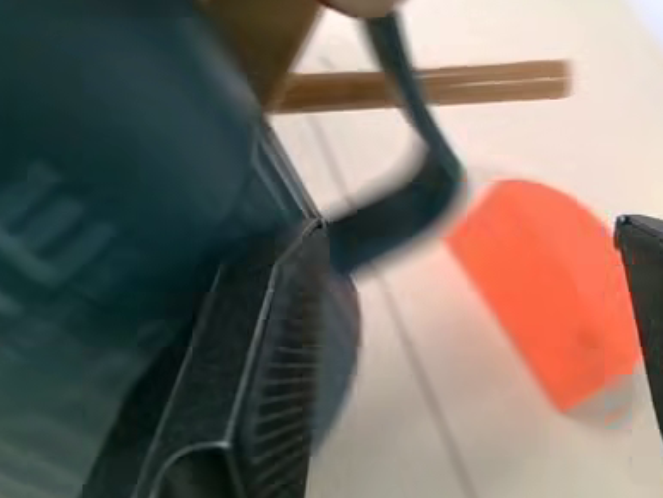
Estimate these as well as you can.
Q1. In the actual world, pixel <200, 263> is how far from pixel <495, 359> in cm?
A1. 22.4 centimeters.

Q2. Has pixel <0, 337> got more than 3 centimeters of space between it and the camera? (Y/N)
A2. Y.

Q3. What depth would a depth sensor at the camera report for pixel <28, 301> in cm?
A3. 7.1 centimeters.

